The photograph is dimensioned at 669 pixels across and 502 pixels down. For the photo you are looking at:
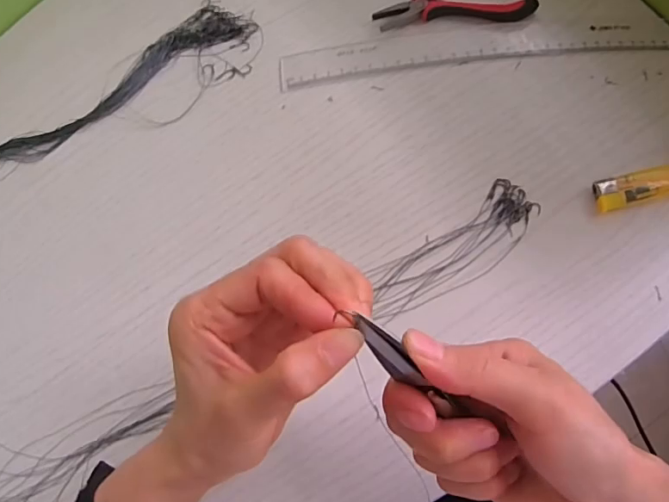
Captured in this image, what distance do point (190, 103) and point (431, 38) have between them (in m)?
0.185

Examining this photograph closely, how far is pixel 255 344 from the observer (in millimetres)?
224

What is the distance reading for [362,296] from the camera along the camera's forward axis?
0.201 metres

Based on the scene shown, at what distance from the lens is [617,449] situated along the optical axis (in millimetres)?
171

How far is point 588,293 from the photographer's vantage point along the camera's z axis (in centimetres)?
28.8

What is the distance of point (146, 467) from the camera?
227 mm

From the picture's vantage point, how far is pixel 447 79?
34.8cm

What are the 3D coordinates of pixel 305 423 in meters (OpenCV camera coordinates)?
(-0.017, 0.102, 0.303)

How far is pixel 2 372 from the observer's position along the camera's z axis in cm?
34.8

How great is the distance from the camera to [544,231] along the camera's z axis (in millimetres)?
303

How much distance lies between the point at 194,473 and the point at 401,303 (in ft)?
0.506

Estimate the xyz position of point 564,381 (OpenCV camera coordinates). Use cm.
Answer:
(8.7, 4.8, 18.1)

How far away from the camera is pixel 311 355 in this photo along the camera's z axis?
0.585 feet

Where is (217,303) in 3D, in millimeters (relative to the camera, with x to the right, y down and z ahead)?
(-46, 21, 205)
